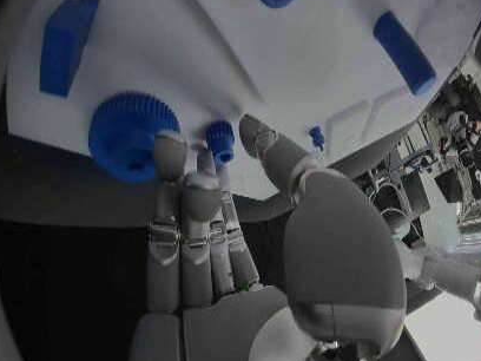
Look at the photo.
The true width of the small blue peg at [221, 139] is 1.8 cm.
Checking the blue gear at [132, 133] against the small blue peg at [221, 139], the one with less depth is the blue gear.
